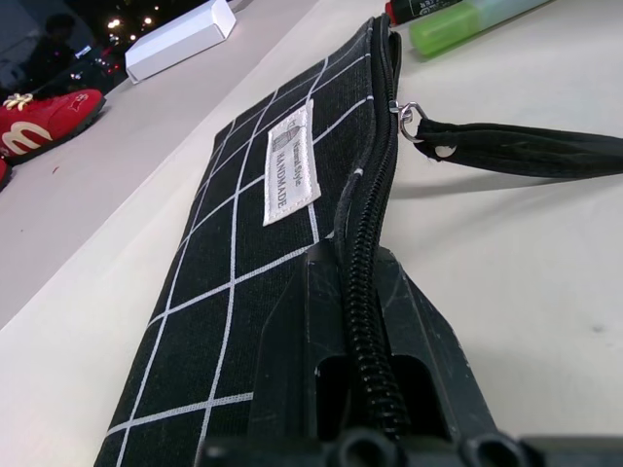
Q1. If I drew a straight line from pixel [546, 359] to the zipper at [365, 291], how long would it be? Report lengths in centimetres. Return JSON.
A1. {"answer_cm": 5.3}

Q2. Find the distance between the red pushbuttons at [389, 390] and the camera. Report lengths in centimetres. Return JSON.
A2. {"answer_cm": null}

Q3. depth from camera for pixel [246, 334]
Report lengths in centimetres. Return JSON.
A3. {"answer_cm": 11.8}

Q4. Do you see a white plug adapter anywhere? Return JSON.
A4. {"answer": false}

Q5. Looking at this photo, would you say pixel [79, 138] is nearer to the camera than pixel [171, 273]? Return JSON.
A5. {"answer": false}

